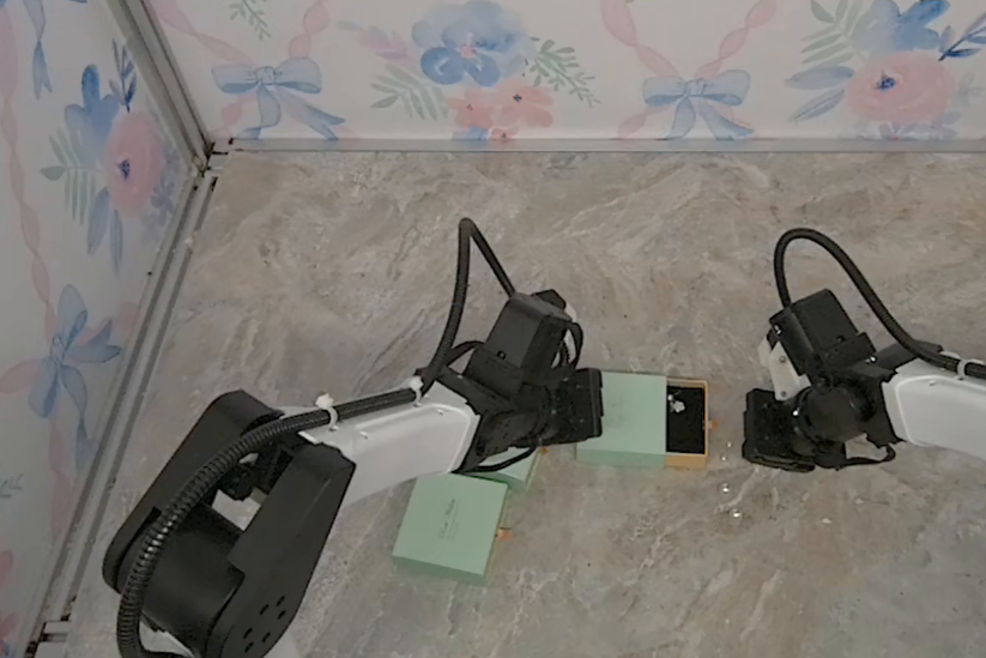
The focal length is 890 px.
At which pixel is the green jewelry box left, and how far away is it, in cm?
(515, 465), 82.6 cm
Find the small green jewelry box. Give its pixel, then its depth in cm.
(448, 526), 86.5 cm
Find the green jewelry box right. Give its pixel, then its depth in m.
(634, 436), 0.927 m
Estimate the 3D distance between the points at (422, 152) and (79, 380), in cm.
49.7
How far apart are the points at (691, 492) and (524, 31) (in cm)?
59.5
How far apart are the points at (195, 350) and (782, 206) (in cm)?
74.4
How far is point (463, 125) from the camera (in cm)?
124.9
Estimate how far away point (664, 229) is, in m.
1.150
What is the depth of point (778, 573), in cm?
87.4
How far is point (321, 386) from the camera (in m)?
1.003
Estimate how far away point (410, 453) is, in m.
0.603
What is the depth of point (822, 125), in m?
1.256
